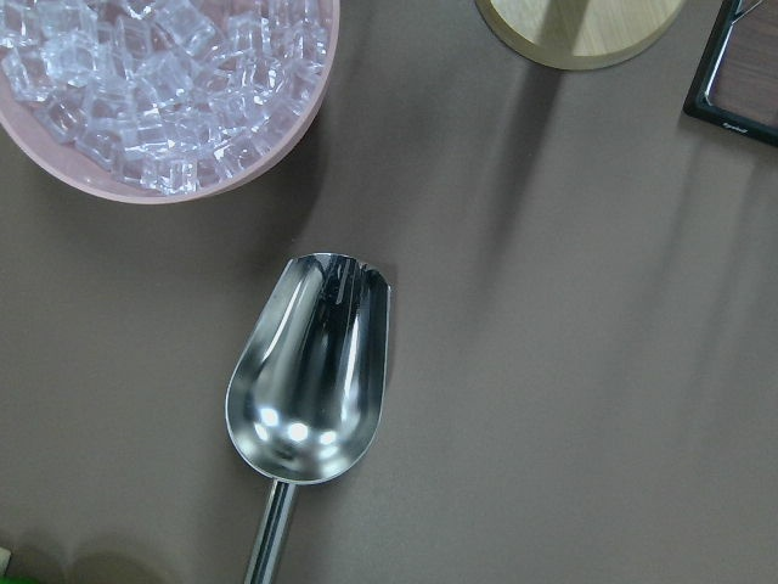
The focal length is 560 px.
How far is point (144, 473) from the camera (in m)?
0.40
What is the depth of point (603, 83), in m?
0.38
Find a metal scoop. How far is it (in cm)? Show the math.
Pixel: (306, 383)
Edge pixels: (226, 412), (376, 427)
Size in the image = √((376 − 226)² + (427 − 412)²) = 151 px
Actual size ≈ 9.6 cm
Depth = focal length × actual size ÷ size in the image = 560 × 9.6 ÷ 151 = 35.6 cm
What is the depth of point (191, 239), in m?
0.39
